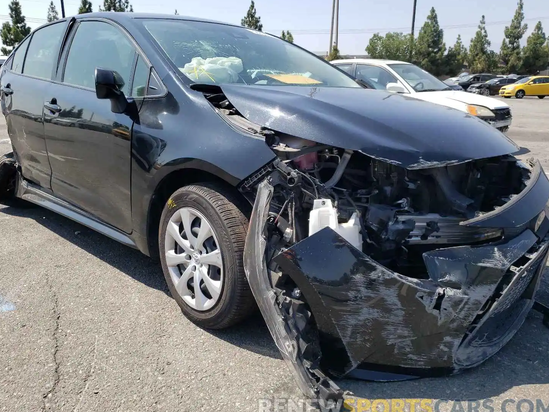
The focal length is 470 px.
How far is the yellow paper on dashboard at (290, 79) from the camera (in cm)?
321.9
